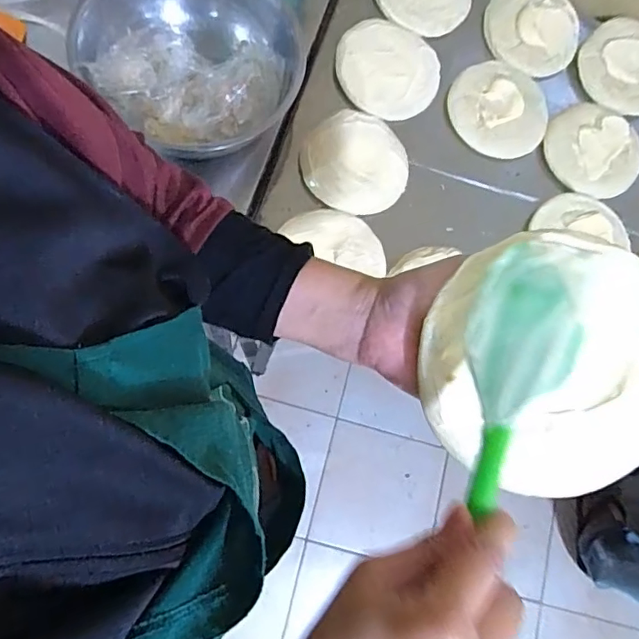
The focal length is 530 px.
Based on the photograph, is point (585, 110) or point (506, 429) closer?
point (506, 429)

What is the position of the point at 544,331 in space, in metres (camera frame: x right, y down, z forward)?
(0.111, 0.006, 0.267)

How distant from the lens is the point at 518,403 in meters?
0.265

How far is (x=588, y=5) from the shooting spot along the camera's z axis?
83.1cm

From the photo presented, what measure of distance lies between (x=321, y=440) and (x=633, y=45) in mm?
988

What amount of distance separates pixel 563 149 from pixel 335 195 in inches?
13.66

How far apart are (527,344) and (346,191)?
47.1cm

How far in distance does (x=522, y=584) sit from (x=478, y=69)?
1.174m

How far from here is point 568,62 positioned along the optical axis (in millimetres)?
818

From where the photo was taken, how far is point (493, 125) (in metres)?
0.765

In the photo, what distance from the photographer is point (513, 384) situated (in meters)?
0.267

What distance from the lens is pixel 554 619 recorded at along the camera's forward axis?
127.5 centimetres

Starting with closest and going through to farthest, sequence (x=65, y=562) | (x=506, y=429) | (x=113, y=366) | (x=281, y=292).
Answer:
(x=65, y=562)
(x=113, y=366)
(x=506, y=429)
(x=281, y=292)

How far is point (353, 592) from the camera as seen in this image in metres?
0.237

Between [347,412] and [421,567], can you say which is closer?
[421,567]

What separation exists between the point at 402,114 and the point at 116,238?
0.592 metres

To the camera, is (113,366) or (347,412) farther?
(347,412)

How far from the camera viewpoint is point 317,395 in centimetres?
135.8

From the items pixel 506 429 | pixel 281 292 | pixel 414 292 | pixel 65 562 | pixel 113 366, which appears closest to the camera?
pixel 65 562

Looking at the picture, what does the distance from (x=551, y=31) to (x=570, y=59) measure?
0.166 feet

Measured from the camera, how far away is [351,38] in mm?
752

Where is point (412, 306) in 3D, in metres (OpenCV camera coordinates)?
(0.054, -0.007, 0.314)

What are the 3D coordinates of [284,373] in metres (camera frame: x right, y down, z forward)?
(-0.092, 0.140, 1.382)
